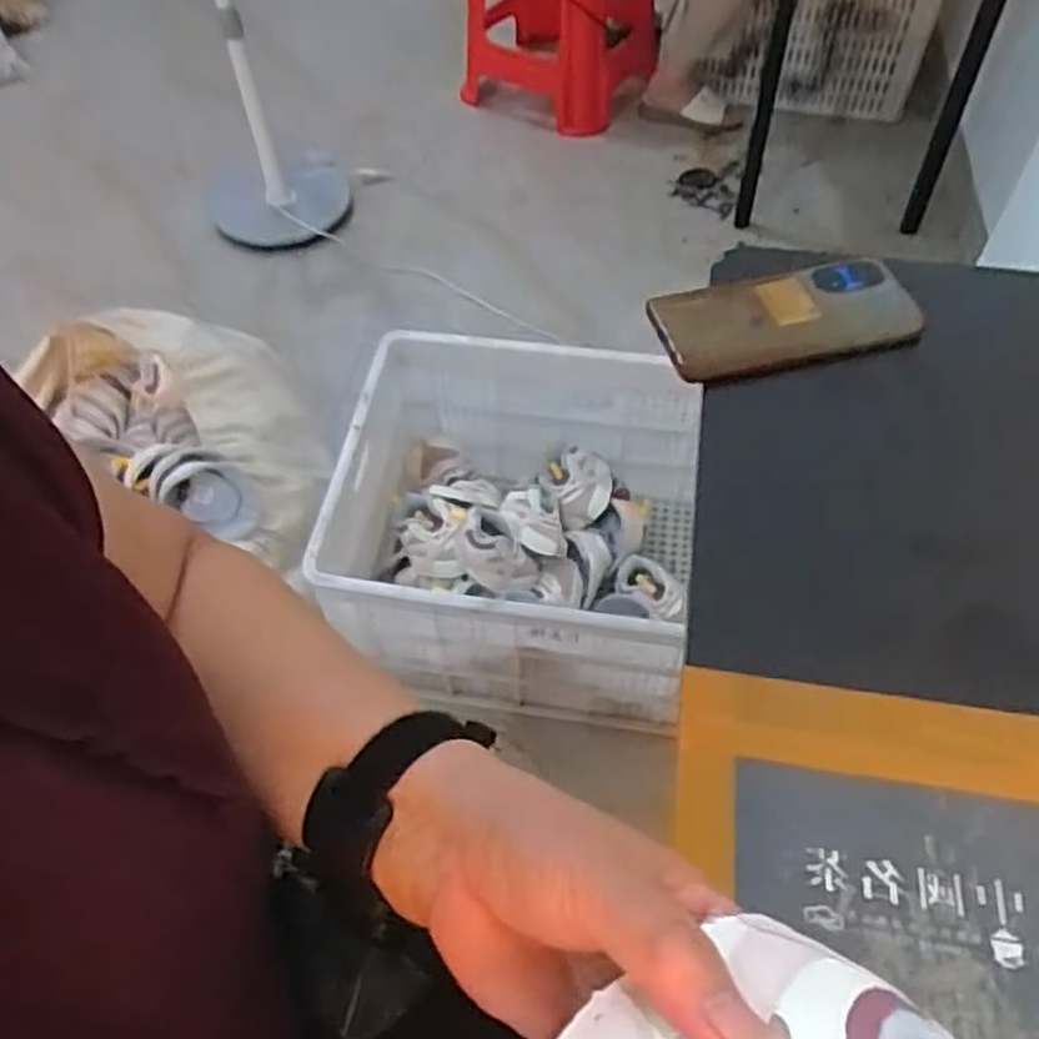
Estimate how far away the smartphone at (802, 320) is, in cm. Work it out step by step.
Opposite edges: (662, 345), (911, 295)
Actual size parallel to the image plane ~ 16.3 cm
Size in the image = sqrt((911 - 662)**2 + (345 - 295)**2) = 254 px
Focal length ~ 880 px
Distance from the camera = focal length * actual size / size in the image = 880 * 16.3 / 254 = 56.5 cm
